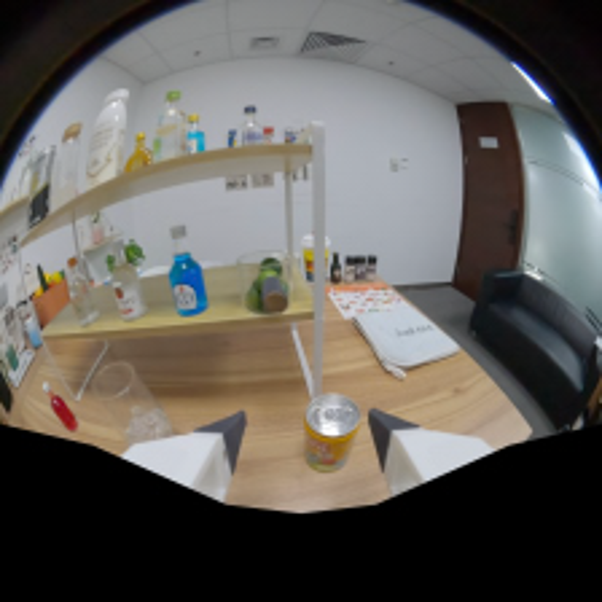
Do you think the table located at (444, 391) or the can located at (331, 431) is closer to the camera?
can
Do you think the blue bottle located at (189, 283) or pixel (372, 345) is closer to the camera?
blue bottle located at (189, 283)
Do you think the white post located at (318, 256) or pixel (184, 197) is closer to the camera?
white post located at (318, 256)
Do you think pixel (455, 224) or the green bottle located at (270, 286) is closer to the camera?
green bottle located at (270, 286)
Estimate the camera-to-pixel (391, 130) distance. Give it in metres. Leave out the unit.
1.70
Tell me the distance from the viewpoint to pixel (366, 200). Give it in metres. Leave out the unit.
1.99
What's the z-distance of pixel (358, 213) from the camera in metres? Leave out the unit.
2.04
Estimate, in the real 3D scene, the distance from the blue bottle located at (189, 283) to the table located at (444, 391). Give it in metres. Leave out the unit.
0.41
